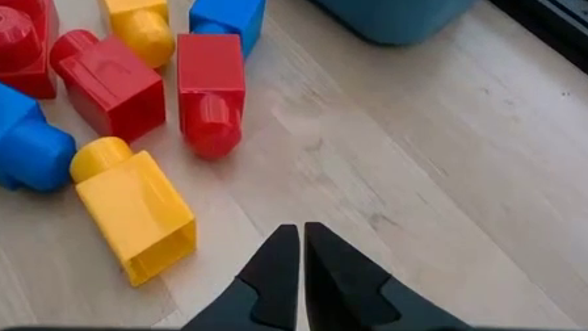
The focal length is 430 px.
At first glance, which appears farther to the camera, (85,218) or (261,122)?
(261,122)

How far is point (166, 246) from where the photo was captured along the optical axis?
159 mm

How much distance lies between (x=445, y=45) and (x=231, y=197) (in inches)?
7.31

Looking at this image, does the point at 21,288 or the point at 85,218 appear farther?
the point at 85,218

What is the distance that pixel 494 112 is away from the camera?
0.868 feet

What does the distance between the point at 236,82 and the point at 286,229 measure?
4.45 inches

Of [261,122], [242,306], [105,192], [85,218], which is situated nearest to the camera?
[242,306]

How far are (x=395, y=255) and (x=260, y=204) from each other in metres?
0.067

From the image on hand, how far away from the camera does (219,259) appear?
0.182m

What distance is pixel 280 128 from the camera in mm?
227

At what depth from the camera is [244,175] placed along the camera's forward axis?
8.16 inches

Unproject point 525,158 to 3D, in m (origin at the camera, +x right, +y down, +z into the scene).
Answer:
(0.129, -0.004, 0.249)

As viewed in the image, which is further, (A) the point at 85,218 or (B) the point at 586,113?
(B) the point at 586,113

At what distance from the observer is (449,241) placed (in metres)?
0.210

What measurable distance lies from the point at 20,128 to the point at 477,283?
211 mm

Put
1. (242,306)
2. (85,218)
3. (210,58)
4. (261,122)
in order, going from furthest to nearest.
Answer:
(261,122) > (210,58) > (85,218) > (242,306)

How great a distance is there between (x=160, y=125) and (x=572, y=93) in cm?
26.0

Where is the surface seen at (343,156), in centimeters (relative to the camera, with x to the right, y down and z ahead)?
(2.5, -0.4, 22.5)

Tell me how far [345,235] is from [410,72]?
0.123m

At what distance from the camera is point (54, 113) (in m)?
0.204

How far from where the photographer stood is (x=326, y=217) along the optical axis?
0.204m

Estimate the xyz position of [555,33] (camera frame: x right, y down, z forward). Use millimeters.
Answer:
(180, -91, 308)

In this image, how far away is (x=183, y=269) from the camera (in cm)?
17.7
